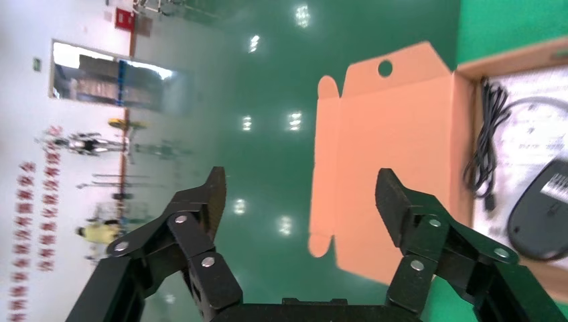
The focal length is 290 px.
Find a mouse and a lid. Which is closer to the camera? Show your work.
Mouse: pixel (535, 221), depth ≈ 29.2 cm
Lid: pixel (395, 155), depth ≈ 41.2 cm
Comparison: 29.2 < 41.2
Answer: mouse
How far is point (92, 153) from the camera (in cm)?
314.5
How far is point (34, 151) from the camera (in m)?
2.89
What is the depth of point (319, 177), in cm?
55.2
